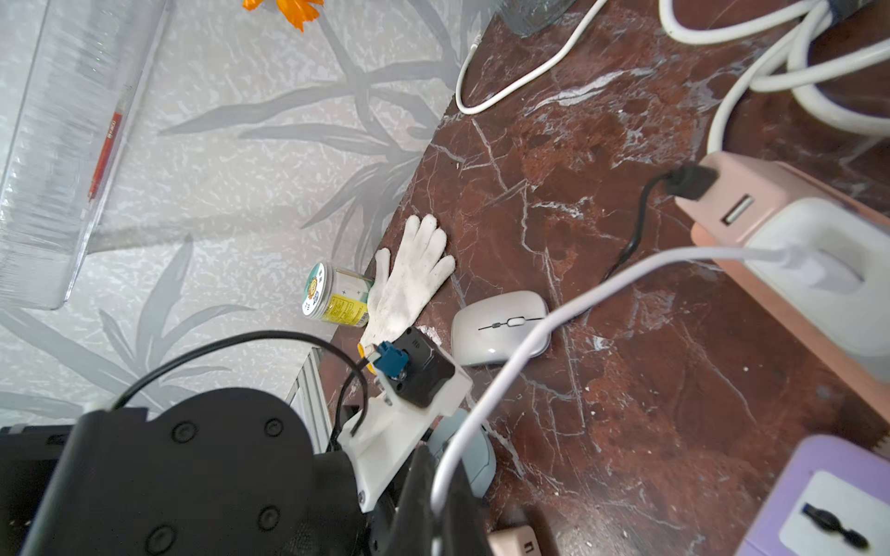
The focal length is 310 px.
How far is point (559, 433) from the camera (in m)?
0.237
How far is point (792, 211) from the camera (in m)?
0.127
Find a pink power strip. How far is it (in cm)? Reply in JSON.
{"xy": [771, 186], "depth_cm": 13.4}
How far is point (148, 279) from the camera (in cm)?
45.2
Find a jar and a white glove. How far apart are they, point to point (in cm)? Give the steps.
Jar: at (337, 300), depth ≈ 45.0 cm
White glove: at (409, 279), depth ≈ 42.6 cm
Difference across the image ≈ 10.9 cm
Depth difference = 45.0 − 42.6 = 2.4 cm
Distance = √(difference across the image² + depth difference²) = √(10.9² + 2.4²) = 11.2 cm
